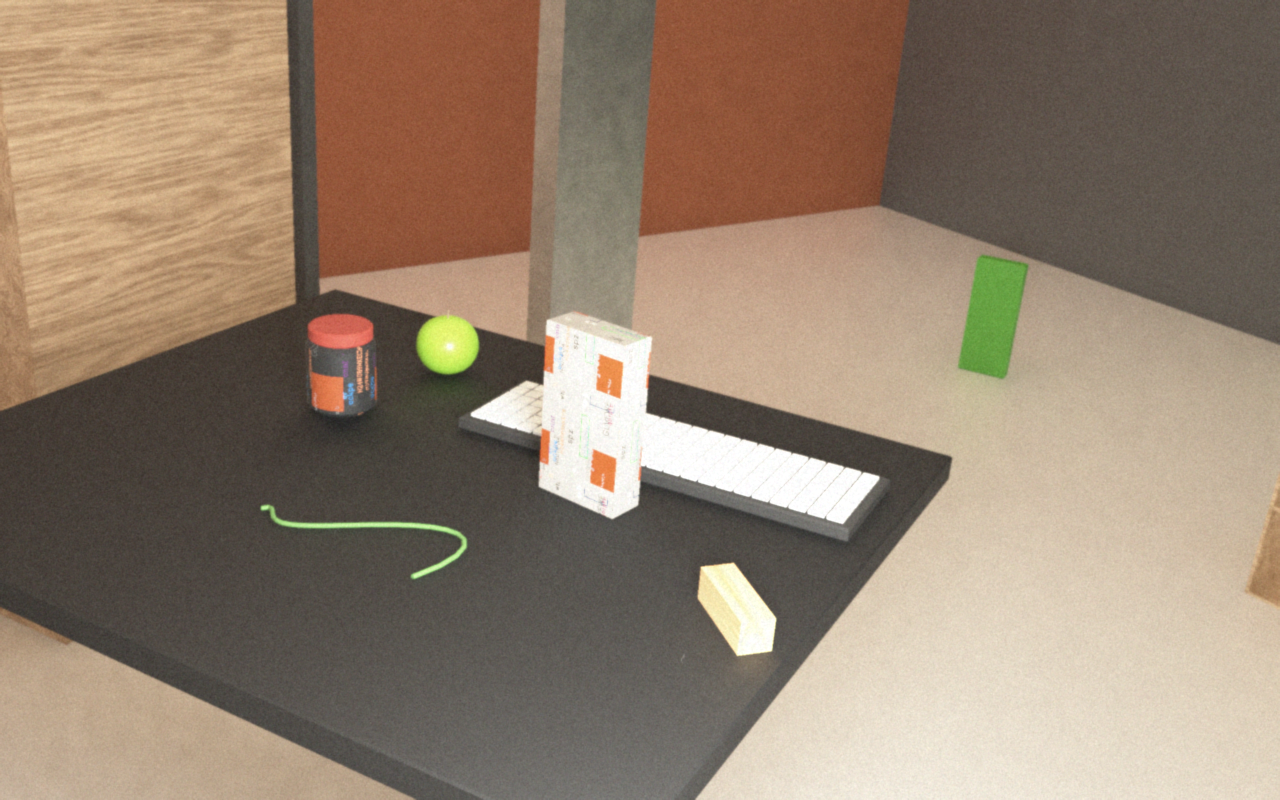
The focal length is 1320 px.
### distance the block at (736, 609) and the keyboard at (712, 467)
0.28 metres

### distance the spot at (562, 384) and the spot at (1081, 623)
1.63 metres

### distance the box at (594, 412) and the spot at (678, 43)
3.53 metres

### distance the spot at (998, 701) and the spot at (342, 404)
1.36 metres

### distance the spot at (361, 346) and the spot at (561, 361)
0.27 metres

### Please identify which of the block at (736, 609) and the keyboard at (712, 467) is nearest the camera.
The block

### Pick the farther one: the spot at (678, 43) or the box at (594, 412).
The spot at (678, 43)

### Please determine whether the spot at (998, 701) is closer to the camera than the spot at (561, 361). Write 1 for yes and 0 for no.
0

